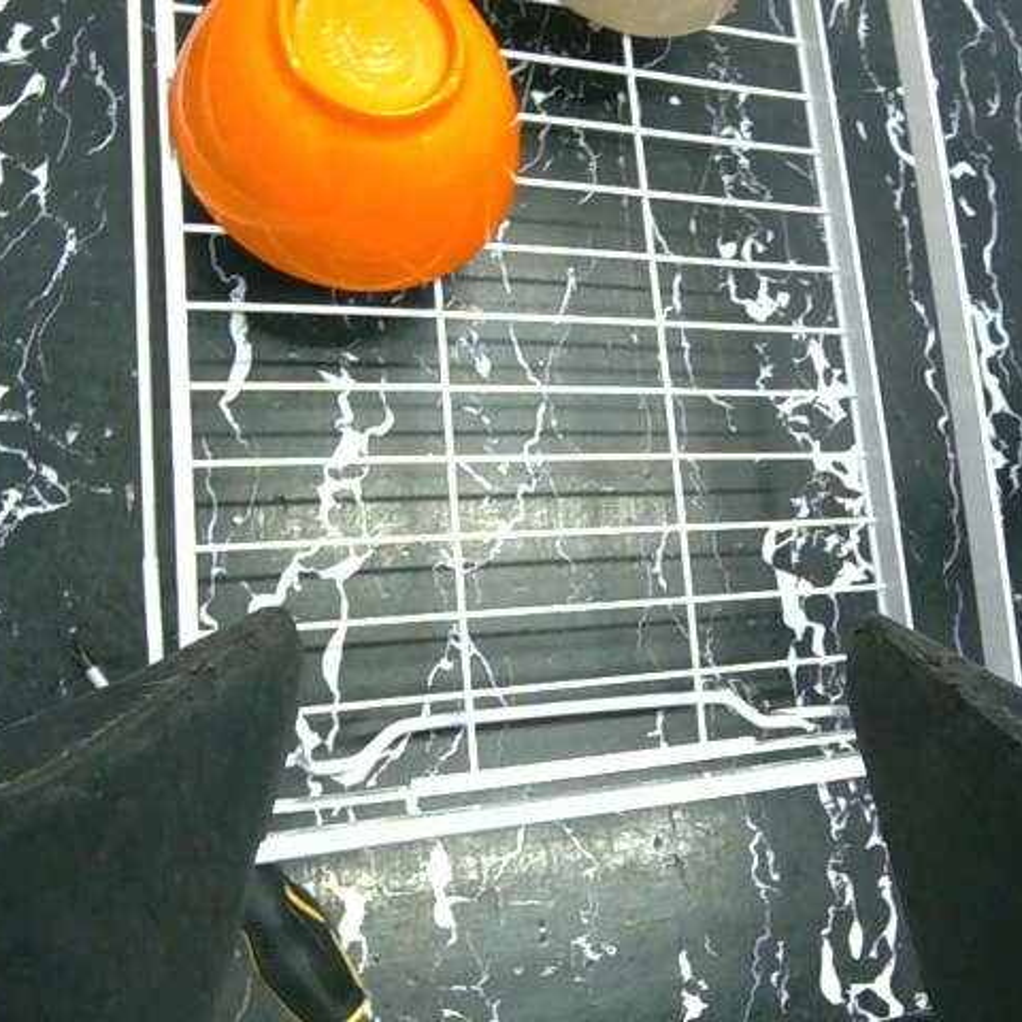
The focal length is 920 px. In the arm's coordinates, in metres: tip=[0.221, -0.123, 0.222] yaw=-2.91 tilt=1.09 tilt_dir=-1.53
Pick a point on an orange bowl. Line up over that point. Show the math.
Orange bowl: at (341, 96)
Where the gripper would land: (385, 661)
Offset right in the picture ~ -0.034 m
Offset up in the picture ~ 0.156 m
Picture right, in the arm's axes = (cos(yaw), sin(yaw)) = (cos(-2.91), sin(-2.91)) = (-0.973, -0.230)
Picture up, in the arm's axes = (-sin(yaw), cos(yaw)) = (0.230, -0.973)
Move = offset right * picture right + offset up * picture up = -0.034 * (-0.973, -0.230) + 0.156 * (0.230, -0.973) = (0.069, -0.144) m
New position = tip + move = (0.221, -0.123) + (0.069, -0.144) = (0.290, -0.267) m
Length of the move = sqrt(0.069**2 + (-0.144)**2) = 0.160 m
Lined up to begin with (within 0.02 m)? 0.160 >= 0.02, so no
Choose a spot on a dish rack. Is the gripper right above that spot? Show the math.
Dish rack: at (531, 463)
Where the gripper would land: (385, 661)
Offset right in the picture ~ 0.055 m
Offset up in the picture ~ 0.080 m
Picture right, in the arm's axes = (cos(yaw), sin(yaw)) = (cos(-2.91), sin(-2.91)) = (-0.973, -0.230)
Picture up, in the arm's axes = (-sin(yaw), cos(yaw)) = (0.230, -0.973)
Move = offset right * picture right + offset up * picture up = 0.055 * (-0.973, -0.230) + 0.080 * (0.230, -0.973) = (-0.035, -0.090) m
New position = tip + move = (0.221, -0.123) + (-0.035, -0.090) = (0.186, -0.213) m
Length of the move = sqrt((-0.035)**2 + (-0.090)**2) = 0.097 m
Lined up (within 0.02 m)? 0.097 >= 0.02, so no
